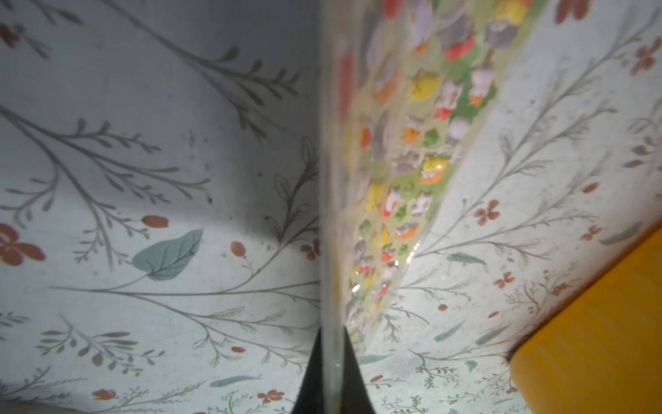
Input: Estimate the true distance between the spot at (187, 102) and the spot at (417, 270). Report lengths in centimeters. Tell me briefly.
Output: Looks like 12.4 centimeters.
Input: If you stretched a string from the spot at (409, 238) straight to the spot at (264, 100), how long would it be (centimeters)? Tell me briefly.
Output: They're about 8.5 centimeters apart.
Input: In this picture, how far from the camera is the spot at (452, 107) (centimeters)? Tell me briefly.
Output: Its depth is about 8.4 centimeters.
Input: In three-dimensional space, how far apart are the spot at (289, 207) and the spot at (599, 397) (centimeters)? Tell me briefly.
Output: Best guess: 22.7 centimeters.
